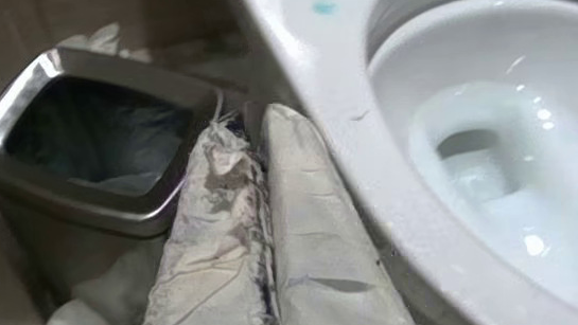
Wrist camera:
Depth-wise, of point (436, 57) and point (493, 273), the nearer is point (493, 273).
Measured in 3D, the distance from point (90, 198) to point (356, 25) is 0.280 m.
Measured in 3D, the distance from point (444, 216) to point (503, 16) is 0.280 m.
